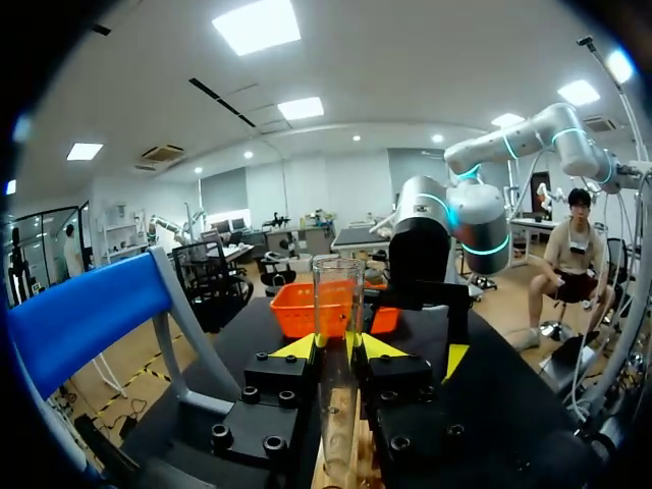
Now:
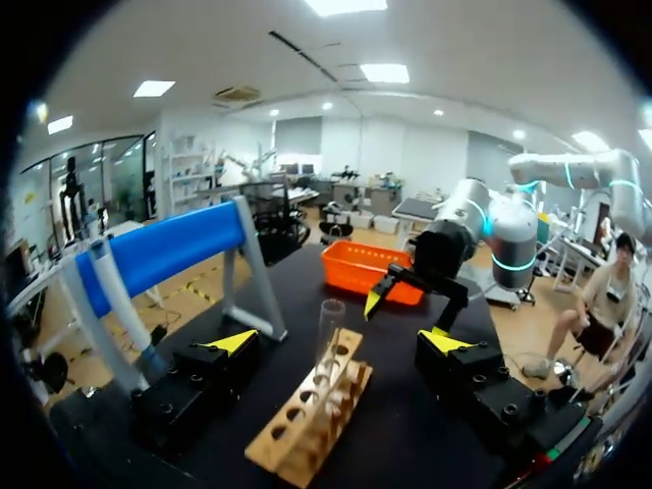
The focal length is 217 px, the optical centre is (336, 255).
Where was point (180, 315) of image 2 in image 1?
[146, 402]
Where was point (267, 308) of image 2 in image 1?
[224, 385]
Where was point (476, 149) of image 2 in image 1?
[397, 165]
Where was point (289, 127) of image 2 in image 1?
[215, 184]
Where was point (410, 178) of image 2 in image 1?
[339, 211]
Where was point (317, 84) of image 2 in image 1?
[236, 132]
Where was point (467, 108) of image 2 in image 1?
[383, 127]
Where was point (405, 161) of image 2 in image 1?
[332, 195]
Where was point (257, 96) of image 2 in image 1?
[180, 154]
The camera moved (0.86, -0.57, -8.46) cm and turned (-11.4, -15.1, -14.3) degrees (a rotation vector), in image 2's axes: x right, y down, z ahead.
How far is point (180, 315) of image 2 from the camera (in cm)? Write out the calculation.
Same point in image 1: (146, 402)
Lens distortion: too large to triangulate
Estimated depth ≈ 137.6 cm
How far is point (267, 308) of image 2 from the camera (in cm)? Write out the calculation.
Same point in image 1: (224, 385)
Lens distortion: too large to triangulate
Estimated depth ≈ 37.1 cm
